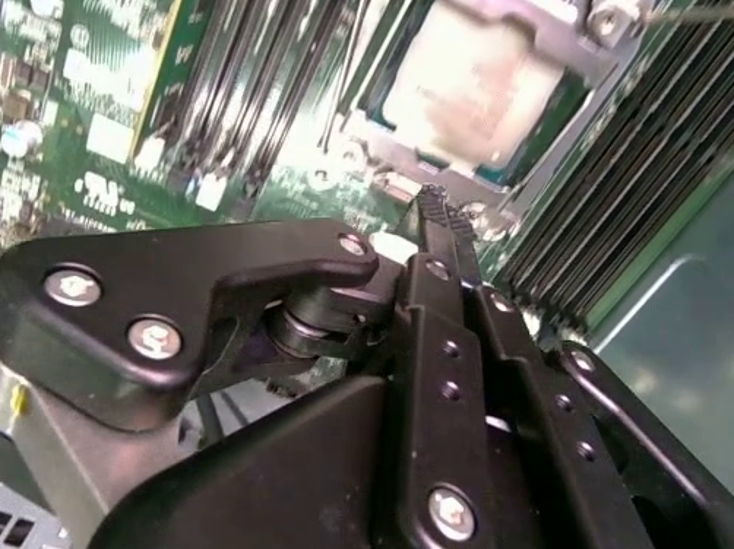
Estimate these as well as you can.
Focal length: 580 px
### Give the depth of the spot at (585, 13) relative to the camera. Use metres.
Approx. 0.161 m

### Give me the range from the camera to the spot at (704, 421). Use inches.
Approx. 6.3 in

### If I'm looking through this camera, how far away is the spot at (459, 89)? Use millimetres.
Approx. 168 mm

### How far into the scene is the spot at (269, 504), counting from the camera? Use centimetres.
Approx. 6.2 cm

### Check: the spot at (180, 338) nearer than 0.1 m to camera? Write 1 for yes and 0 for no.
1

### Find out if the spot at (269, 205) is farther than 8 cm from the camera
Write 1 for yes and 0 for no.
1

